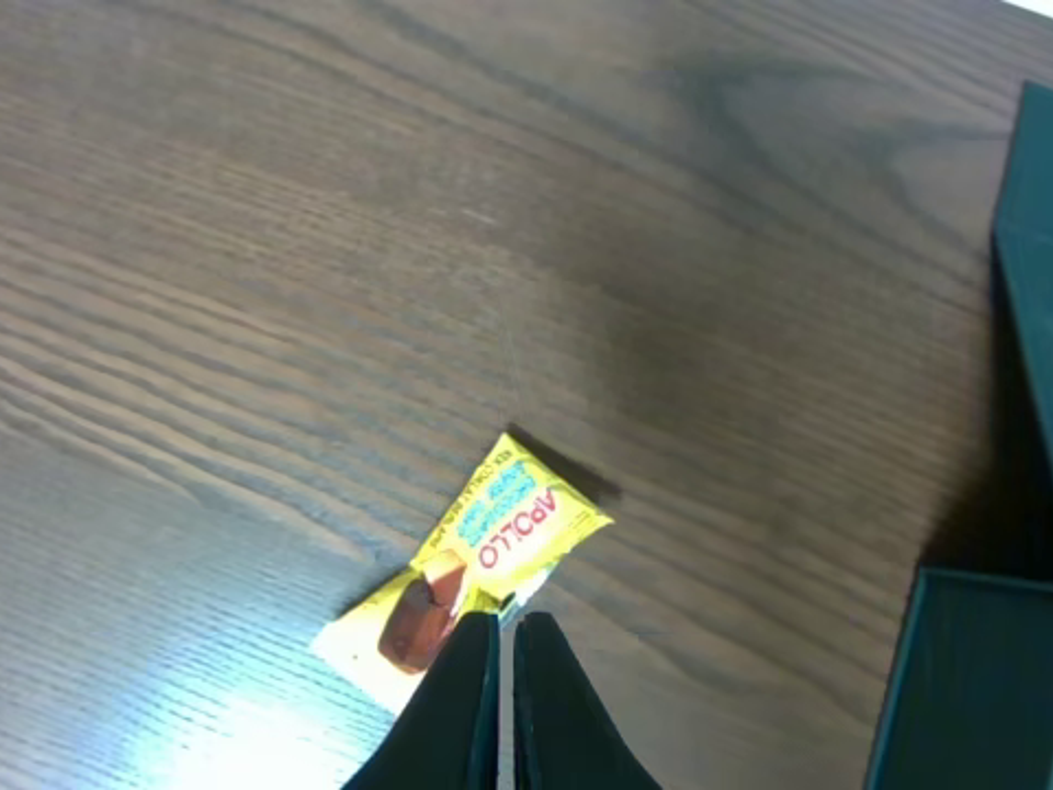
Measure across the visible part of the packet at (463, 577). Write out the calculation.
Actual span ≈ 11.1 cm
Edges: (363, 688), (557, 476)
Span in pixels = √((557 − 363)² + (688 − 476)²) = 287 px
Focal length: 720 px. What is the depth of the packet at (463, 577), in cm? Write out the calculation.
Depth = focal length × actual span / span in pixels = 720 × 11.1 / 287 = 27.8 cm
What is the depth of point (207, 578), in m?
0.28
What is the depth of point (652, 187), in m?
0.32
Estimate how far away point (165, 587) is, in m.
0.28
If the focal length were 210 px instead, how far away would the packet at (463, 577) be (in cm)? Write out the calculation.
Depth = focal length × actual span / span in pixels = 210 × 11.1 / 287 = 8.1 cm
